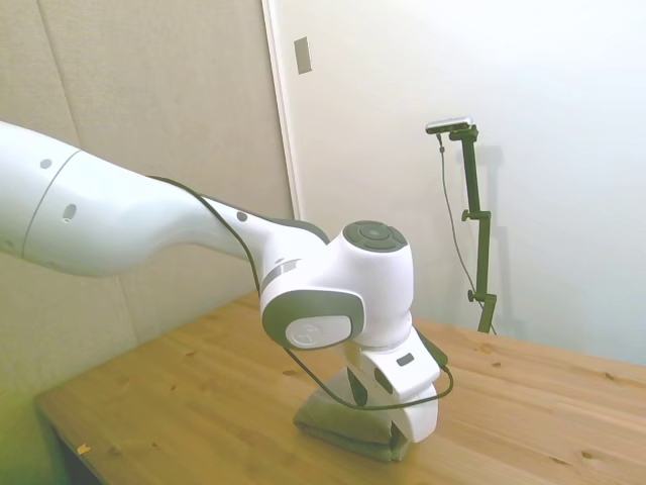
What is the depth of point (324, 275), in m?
0.41
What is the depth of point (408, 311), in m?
0.46
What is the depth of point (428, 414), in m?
0.46
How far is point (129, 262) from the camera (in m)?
0.37
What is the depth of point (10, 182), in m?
0.30
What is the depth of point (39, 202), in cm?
31.1
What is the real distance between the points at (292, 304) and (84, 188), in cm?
21.2
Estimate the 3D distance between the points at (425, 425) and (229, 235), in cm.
32.4
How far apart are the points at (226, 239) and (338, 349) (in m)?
0.25
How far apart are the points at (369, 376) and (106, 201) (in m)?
0.38
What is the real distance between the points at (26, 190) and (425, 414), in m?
0.45
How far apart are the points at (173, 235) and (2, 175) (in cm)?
15.4
